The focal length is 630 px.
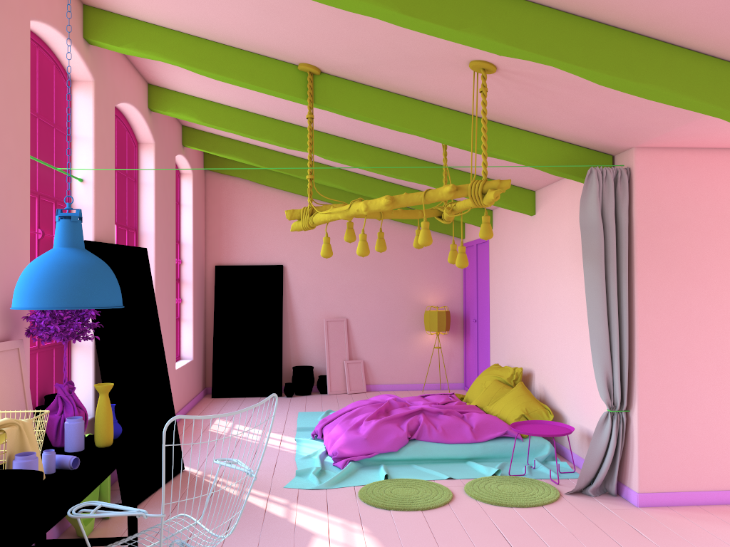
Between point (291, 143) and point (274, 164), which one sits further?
point (274, 164)

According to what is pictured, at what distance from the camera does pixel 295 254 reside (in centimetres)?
1094

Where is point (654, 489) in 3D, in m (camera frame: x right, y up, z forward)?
(2.35, -1.70, 5.14)

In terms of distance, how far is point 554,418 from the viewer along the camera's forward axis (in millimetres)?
6910

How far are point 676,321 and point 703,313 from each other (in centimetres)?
24

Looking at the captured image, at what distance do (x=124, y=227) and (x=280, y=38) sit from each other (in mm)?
3178

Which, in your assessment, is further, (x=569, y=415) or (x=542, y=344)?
(x=542, y=344)

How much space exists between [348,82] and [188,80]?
7.18ft

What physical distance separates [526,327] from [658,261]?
2.79 metres

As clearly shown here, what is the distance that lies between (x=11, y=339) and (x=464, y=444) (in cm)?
433

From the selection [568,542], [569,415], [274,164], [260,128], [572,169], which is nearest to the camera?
[568,542]

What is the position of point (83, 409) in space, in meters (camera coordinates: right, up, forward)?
(-1.78, -0.82, 4.00)

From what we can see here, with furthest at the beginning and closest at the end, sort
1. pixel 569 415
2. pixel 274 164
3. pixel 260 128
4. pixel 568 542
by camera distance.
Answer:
pixel 274 164 > pixel 260 128 > pixel 569 415 > pixel 568 542

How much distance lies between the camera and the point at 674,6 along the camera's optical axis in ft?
10.1

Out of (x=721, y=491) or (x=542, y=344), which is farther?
(x=542, y=344)

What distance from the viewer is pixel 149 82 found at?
7128 millimetres

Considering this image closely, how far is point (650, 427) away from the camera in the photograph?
5.15m

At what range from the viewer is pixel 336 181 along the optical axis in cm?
915

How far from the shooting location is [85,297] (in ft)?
10.0

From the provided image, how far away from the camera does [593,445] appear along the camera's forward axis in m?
5.34

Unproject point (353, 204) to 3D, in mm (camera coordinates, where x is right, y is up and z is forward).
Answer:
(-82, 573, 4719)

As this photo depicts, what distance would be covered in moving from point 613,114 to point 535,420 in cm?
313

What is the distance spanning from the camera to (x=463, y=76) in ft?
15.2
